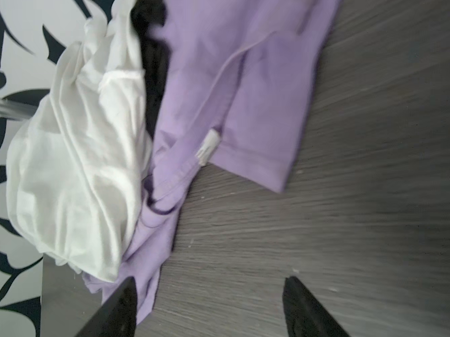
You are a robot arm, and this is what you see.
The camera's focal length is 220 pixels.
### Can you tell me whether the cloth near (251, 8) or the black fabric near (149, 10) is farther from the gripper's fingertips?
the black fabric

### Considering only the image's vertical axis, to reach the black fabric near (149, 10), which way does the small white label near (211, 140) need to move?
up

